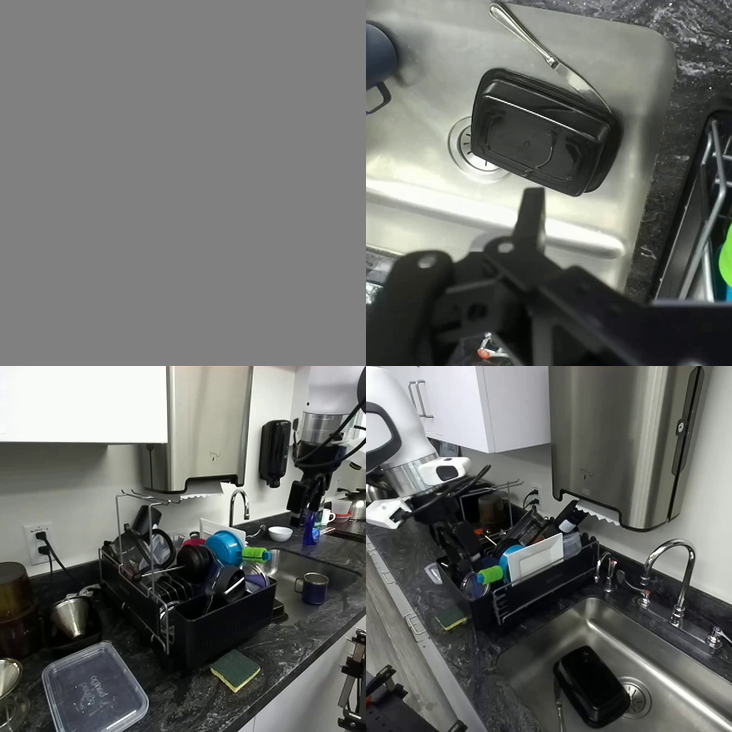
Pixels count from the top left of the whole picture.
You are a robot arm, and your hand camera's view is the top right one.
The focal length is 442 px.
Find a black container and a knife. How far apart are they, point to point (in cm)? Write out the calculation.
Black container: pixel (537, 142), depth ≈ 64.6 cm
Knife: pixel (556, 62), depth ≈ 61.4 cm
Offset across the image ≈ 11.5 cm
Depth offset = 64.6 − 61.4 = 3.2 cm
Total distance = √(offset across the image² + depth offset²) = √(11.5² + 3.2²) = 11.9 cm
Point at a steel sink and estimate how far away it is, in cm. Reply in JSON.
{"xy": [429, 192], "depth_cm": 77.7}
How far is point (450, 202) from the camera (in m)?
0.774
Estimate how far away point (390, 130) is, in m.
0.727
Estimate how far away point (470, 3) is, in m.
0.598
